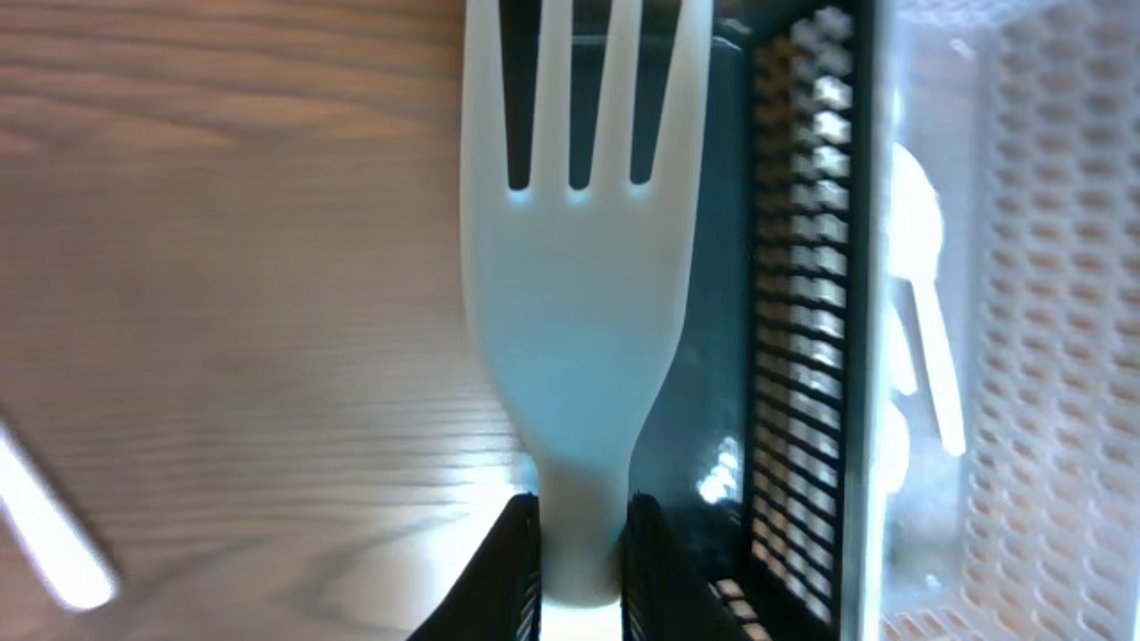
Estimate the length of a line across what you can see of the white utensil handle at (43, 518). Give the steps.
True size ≈ 2.4 cm
Opposite edges: (16, 538), (63, 505)
Apparent size = √((63 − 16)² + (538 − 505)²) = 57 px
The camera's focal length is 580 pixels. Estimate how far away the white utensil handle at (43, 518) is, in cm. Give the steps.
Depth = focal length × true size / apparent size = 580 × 2.4 / 57 = 24.4 cm
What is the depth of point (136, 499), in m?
0.261
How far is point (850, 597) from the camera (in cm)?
22.5
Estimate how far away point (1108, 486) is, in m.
0.251
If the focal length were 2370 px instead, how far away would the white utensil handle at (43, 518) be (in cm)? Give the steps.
Depth = focal length × true size / apparent size = 2370 × 2.4 / 57 = 99.8 cm
